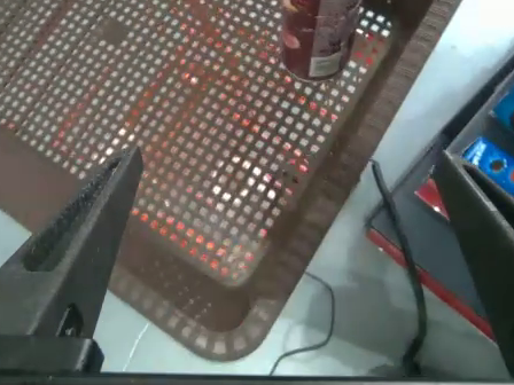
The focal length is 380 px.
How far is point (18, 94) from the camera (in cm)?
36.4
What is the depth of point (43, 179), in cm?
33.6
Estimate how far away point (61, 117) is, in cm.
35.6
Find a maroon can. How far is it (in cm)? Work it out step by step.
Location: (322, 47)
Edges: (283, 26), (356, 26)
Size in the image = 356 - 283 = 73 px
Physical size ≈ 5.3 cm
Distance = focal length × physical size / size in the image = 380 × 5.3 / 73 = 27.6 cm
